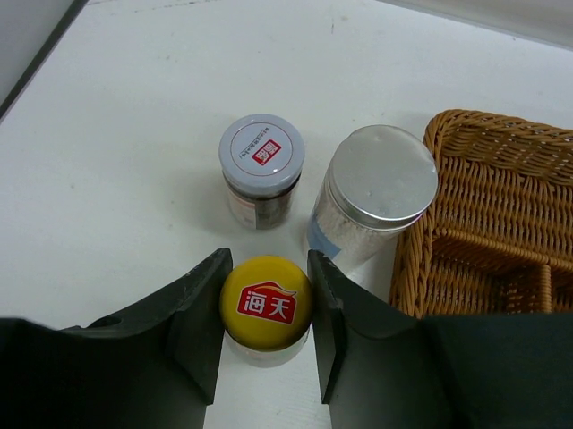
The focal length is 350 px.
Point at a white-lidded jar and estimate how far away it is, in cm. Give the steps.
Pixel: (261, 147)
Edge pixels: (223, 172), (300, 172)
Size in pixels = 300 - 223 = 77 px
Physical size ≈ 5.3 cm
Depth = focal length × physical size / size in pixels = 350 × 5.3 / 77 = 24.1 cm
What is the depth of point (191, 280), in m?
0.11
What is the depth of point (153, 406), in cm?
6.8
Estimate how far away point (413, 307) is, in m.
0.25
